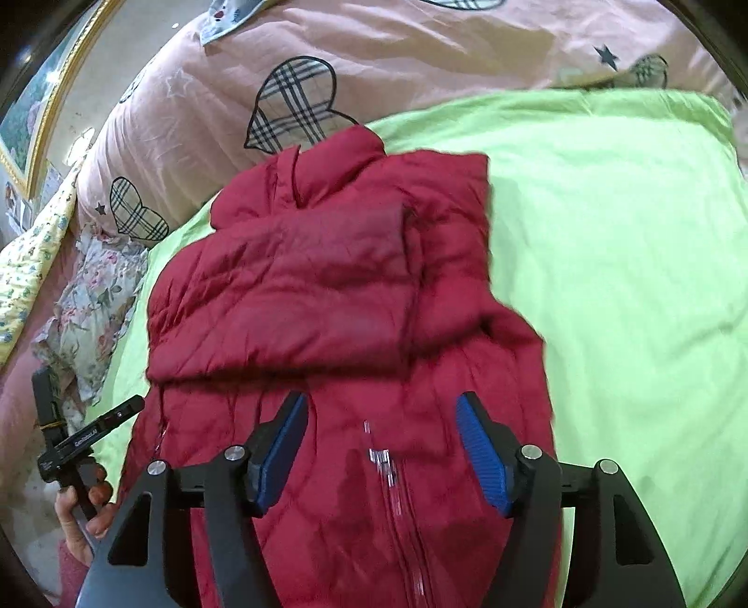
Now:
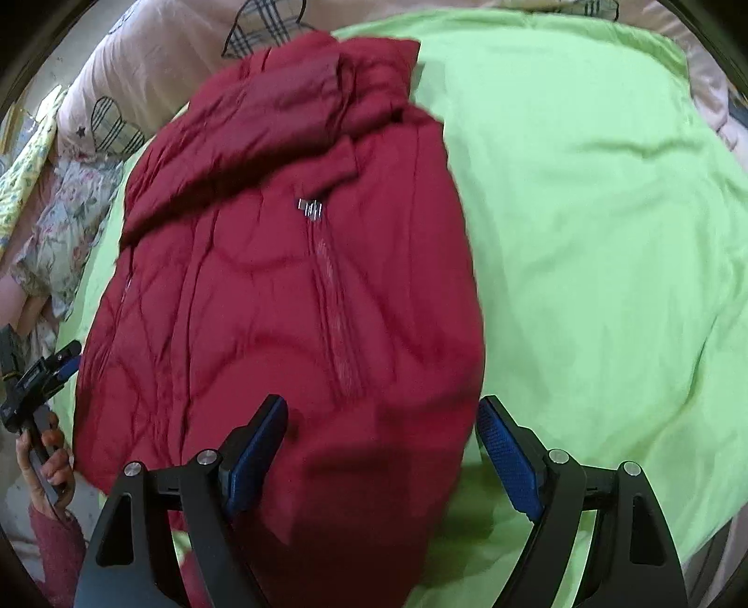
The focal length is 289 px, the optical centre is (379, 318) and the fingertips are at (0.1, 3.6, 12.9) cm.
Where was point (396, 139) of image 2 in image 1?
[488, 365]
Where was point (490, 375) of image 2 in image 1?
out of view
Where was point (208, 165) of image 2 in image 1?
[242, 358]
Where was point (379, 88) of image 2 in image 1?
[455, 261]
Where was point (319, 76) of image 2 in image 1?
[379, 247]
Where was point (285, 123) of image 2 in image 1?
[341, 327]
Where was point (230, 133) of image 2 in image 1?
[265, 319]
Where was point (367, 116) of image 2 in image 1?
[449, 326]
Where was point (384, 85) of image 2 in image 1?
[462, 256]
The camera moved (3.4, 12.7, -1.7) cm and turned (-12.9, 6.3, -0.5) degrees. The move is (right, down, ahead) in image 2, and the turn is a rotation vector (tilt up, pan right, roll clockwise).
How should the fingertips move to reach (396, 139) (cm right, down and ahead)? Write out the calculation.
Same point in image 1: (488, 365)
Lens distortion: too large to triangulate
Estimated depth ≈ 18.2 cm
Right of the camera ≈ 1.3 cm
Down from the camera ≈ -13.1 cm
From the fingertips = (right, down, depth) - fingertips = (1.3, -13.1, 18.2) - (0.1, 3.6, 12.9) = (1.2, -16.7, 5.3) cm
If I closed now, would that point be between the fingertips? no
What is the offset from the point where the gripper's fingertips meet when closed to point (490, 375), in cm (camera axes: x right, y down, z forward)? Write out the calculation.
Same point in image 1: out of view, so can't triangulate
Estimated depth ≈ 13.7 cm
Right of the camera ≈ 5.7 cm
Down from the camera ≈ 2.9 cm
From the fingertips = (right, down, depth) - fingertips = (5.7, 2.9, 13.7) - (0.1, 3.6, 12.9) = (5.6, -0.7, 0.8) cm
If I closed now, would that point be between the fingertips? no
